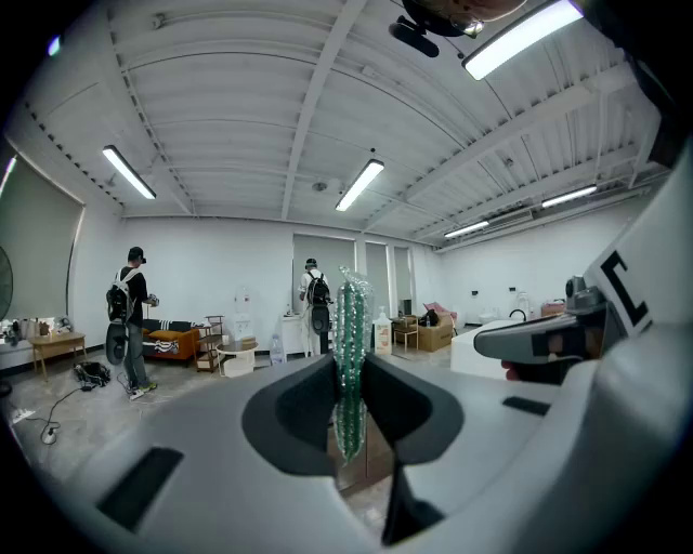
> If I drew a straight line from point (384, 202) to point (355, 200), how long would it be in meters? Leave out the unit.
0.60
> Point (356, 241) is further than point (384, 202) by how much in meters? Leave out the unit.
1.09
> Could you estimate how far point (355, 200) is from the camera in meters? Leave out the unit.
3.00
> Is point (427, 285) further back in the scene than point (324, 340)? Write 1 for yes and 0 for no.
1
> Which would the camera see as farther away: point (295, 128) or point (440, 240)?
point (440, 240)
